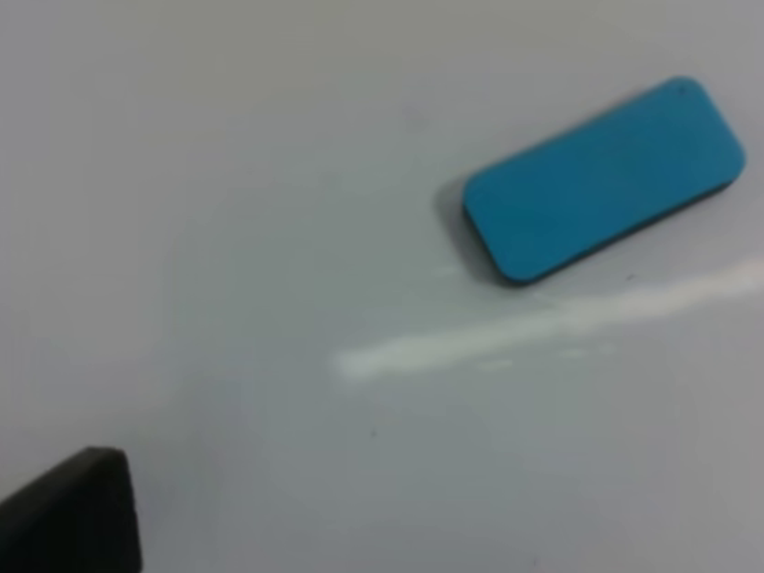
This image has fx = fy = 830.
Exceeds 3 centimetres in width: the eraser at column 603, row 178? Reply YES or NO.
YES

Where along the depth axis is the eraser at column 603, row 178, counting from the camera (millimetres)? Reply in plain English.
Looking through the camera, the eraser at column 603, row 178 is about 344 millimetres away.

